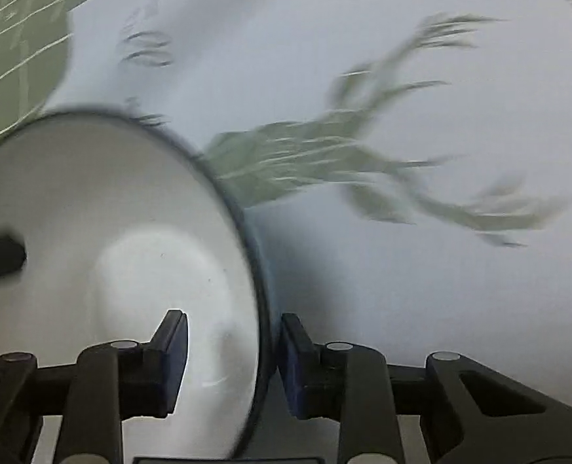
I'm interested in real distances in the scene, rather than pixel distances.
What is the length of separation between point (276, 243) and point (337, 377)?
0.352 ft

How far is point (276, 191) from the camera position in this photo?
20.8 cm

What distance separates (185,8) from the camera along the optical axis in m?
0.25

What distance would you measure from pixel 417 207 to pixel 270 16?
0.442 ft

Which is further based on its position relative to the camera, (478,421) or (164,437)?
(164,437)

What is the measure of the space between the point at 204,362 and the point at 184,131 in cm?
13.3

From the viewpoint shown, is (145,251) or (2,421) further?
(145,251)

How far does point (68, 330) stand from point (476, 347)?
0.468 feet

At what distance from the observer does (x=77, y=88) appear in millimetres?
258

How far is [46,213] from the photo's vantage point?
146 mm

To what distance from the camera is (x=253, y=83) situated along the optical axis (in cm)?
23.3

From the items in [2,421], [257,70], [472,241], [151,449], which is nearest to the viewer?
[2,421]

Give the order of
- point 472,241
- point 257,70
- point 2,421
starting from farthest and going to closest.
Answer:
point 257,70, point 472,241, point 2,421

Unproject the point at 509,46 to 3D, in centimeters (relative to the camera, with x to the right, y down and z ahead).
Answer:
(10.2, -8.1, 19.1)

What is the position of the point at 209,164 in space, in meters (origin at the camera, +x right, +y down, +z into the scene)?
(-0.036, -0.032, 0.226)

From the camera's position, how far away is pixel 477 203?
0.18m

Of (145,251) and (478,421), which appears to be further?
(145,251)

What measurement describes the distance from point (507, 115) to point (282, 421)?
0.484 feet

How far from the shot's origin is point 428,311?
0.563ft

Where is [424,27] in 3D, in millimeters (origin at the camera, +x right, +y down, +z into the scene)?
(68, -95, 209)

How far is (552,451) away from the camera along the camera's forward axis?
0.192ft

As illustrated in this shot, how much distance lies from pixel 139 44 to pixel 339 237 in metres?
0.15

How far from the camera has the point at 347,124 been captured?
0.21 m
